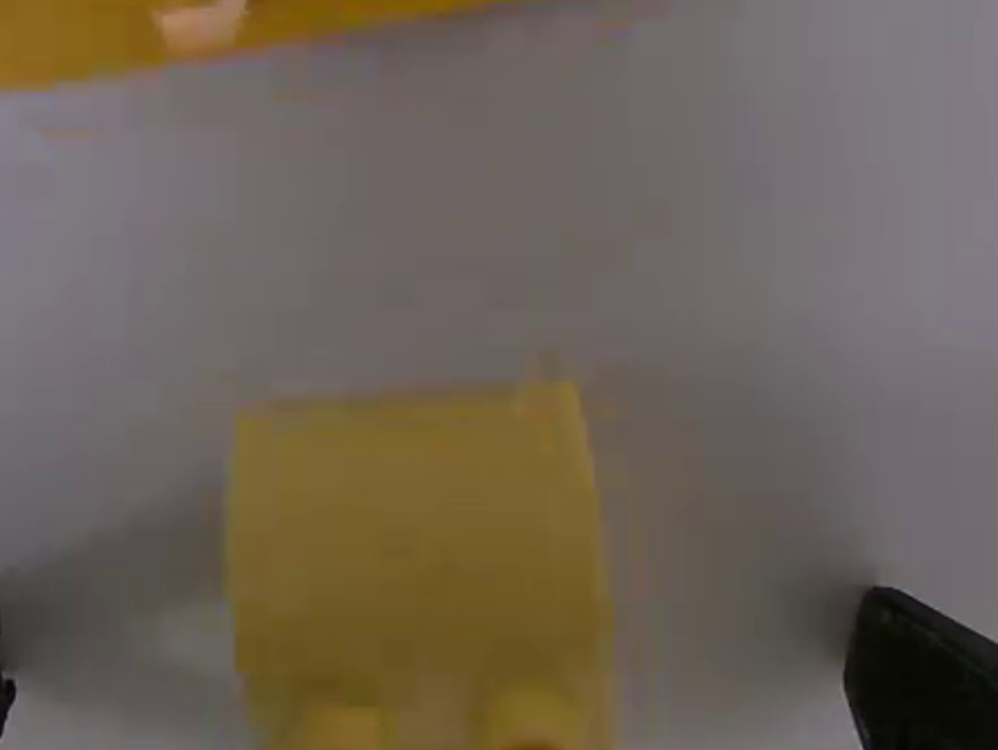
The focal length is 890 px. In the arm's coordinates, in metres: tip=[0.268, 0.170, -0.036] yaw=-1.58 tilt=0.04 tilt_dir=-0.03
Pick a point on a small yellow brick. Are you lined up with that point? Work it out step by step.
Small yellow brick: pixel (423, 561)
Where the gripper would land: (424, 645)
Offset right in the image ≈ 0.001 m
Offset up in the image ≈ 0.024 m
Image right, in the arm's axes = (cos(yaw), sin(yaw)) = (cos(-1.58), sin(-1.58)) = (-0.009, -1.000)
Image up, in the arm's axes = (-sin(yaw), cos(yaw)) = (1.000, -0.009)
Move = offset right × image right + offset up × image up = 0.001 × (-0.009, -1.000) + 0.024 × (1.000, -0.009) = (0.024, -0.001) m
Goal = tip + move = (0.268, 0.170) + (0.024, -0.001) = (0.292, 0.169) m
Length of the move = √(0.024² + (-0.001)²) = 0.024 m
Lined up (within 0.02 m)? 0.024 ≥ 0.02, so no
